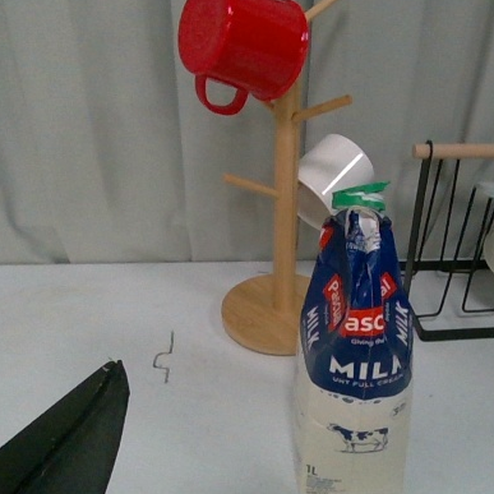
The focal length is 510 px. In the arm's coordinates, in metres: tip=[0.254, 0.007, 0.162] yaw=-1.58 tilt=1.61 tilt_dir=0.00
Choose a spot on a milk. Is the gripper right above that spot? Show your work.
Milk: pixel (358, 317)
Going straight down, the gripper lands: below the picture
Offset right in the picture ≈ 0.033 m
Offset up in the picture ≈ 0.132 m
Picture right, in the arm's axes = (cos(yaw), sin(yaw)) = (cos(-1.58), sin(-1.58)) = (-0.009, -1.000)
Picture up, in the arm's axes = (-sin(yaw), cos(yaw)) = (1.000, -0.009)
Move = offset right · picture right + offset up · picture up = 0.033 · (-0.009, -1.000) + 0.132 · (1.000, -0.009) = (0.132, -0.034) m
Goal = tip + move = (0.254, 0.007) + (0.132, -0.034) = (0.386, -0.027) m
Distance to move = √(0.132² + (-0.034)²) = 0.136 m
Lined up (within 0.02 m)? 0.136 ≥ 0.02, so no
